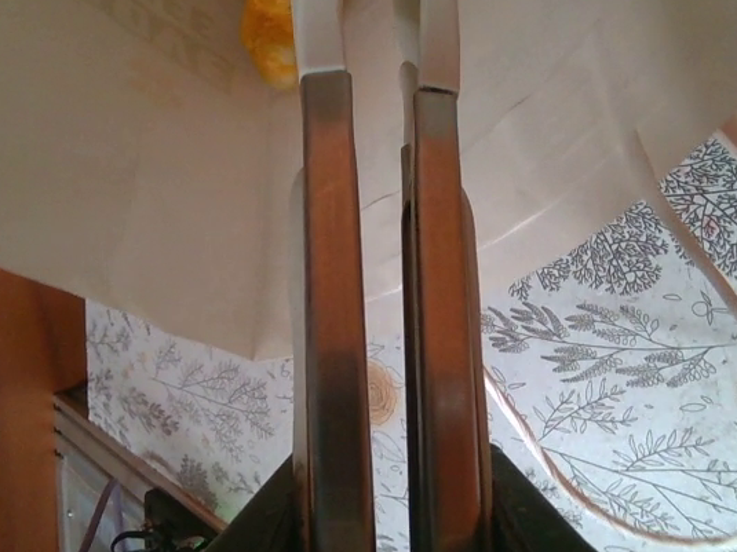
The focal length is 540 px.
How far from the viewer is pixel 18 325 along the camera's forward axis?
0.58 m

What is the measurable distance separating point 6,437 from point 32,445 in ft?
0.11

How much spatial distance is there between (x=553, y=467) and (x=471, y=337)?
201 mm

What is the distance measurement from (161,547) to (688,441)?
1.346 feet

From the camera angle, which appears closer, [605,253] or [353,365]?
[353,365]

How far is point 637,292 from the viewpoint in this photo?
0.22m

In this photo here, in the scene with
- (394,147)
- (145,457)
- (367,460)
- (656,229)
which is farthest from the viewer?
(145,457)

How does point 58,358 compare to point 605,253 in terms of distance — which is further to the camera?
point 58,358

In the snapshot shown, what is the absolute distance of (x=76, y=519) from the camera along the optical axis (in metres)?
0.62

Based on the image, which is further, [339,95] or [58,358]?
[58,358]

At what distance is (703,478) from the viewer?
0.21 m

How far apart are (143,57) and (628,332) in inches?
8.64

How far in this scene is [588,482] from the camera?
0.24m

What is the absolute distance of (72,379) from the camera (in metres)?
0.64

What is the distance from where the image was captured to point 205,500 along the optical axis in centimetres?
44.6

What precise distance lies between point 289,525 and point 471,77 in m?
0.20

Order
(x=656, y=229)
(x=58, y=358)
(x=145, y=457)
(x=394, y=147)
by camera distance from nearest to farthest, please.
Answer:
(x=656, y=229) < (x=394, y=147) < (x=145, y=457) < (x=58, y=358)

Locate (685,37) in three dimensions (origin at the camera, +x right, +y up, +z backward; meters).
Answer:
(0.113, 0.085, -0.188)

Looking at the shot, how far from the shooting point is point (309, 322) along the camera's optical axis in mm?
75

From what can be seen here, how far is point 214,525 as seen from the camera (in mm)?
434

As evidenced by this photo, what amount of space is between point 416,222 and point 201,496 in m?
0.45

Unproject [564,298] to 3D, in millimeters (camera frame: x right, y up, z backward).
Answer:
(87, -10, -237)

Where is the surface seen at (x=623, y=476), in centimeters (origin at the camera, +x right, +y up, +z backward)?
(11.1, -8.8, -22.6)
